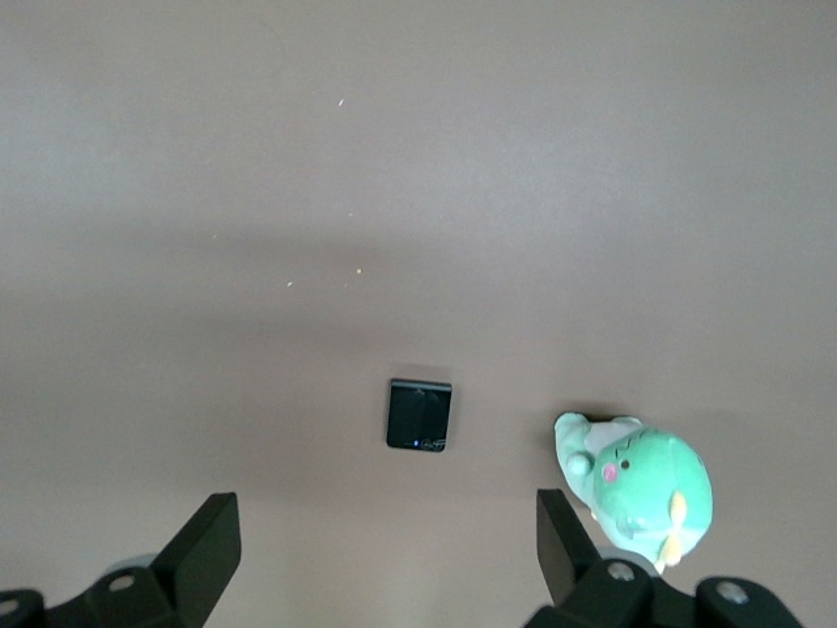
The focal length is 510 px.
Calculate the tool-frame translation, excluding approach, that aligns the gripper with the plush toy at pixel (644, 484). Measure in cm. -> right 20.7 cm; down 11.9 cm
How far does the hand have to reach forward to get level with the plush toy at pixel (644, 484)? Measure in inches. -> about 10.3 in
